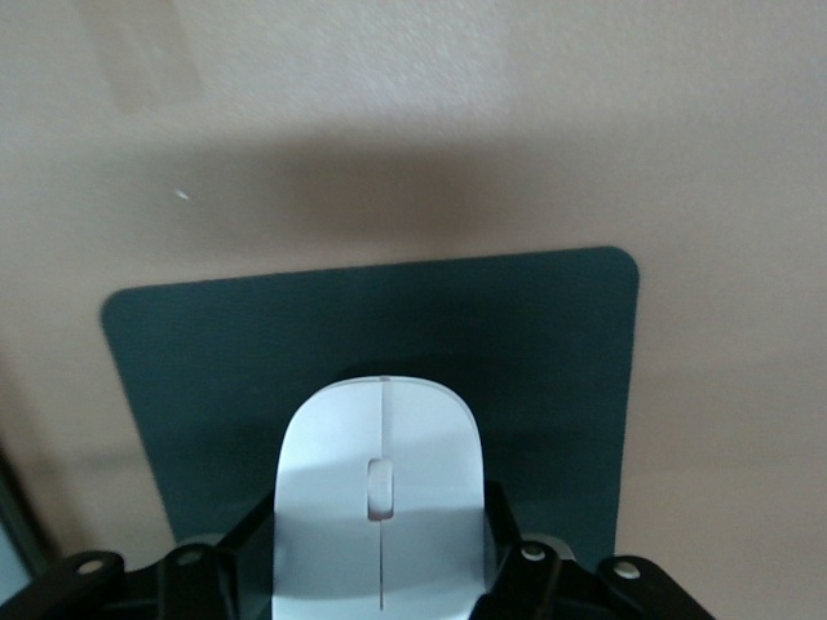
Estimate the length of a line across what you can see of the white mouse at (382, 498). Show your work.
True span: about 5.8 cm
Edge pixels: (275, 498), (483, 498)
Span in the image = 483 - 275 = 208 px
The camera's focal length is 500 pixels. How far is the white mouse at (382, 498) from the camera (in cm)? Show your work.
Distance = focal length * true span / span in the image = 500 * 5.8 / 208 = 13.9 cm
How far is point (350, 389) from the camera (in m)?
0.144
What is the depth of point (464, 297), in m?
0.153
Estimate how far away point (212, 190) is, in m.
0.139
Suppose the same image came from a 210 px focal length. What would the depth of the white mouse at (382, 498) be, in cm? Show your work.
Distance = focal length * true span / span in the image = 210 * 5.8 / 208 = 5.9 cm
